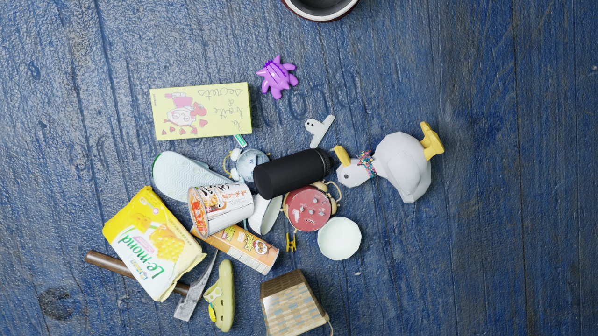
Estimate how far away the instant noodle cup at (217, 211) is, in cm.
99.5
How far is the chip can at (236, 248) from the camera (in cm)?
107.0
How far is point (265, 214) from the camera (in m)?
1.042
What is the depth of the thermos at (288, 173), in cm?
104.8
